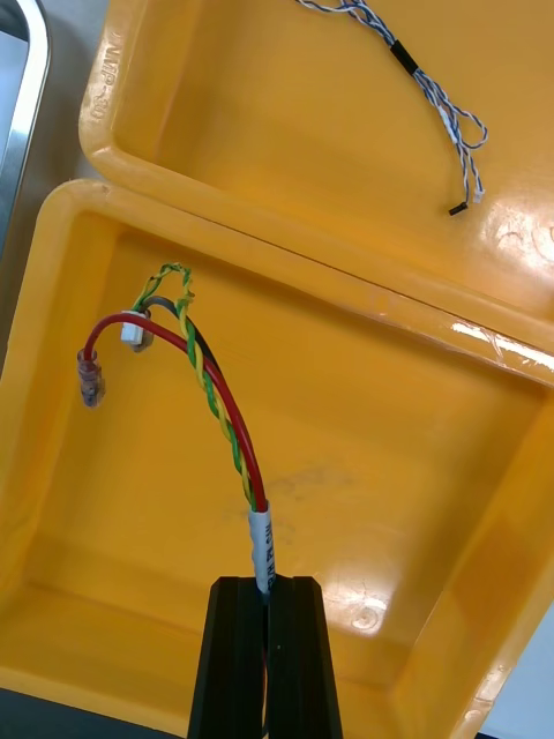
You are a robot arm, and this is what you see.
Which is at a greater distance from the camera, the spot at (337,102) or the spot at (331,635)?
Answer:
spot at (331,635)
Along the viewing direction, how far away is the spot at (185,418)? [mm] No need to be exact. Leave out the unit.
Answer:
306
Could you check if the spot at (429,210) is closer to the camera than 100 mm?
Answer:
No.
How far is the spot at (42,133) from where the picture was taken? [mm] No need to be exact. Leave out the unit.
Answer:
261
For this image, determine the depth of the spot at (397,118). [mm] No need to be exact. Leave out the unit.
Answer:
266
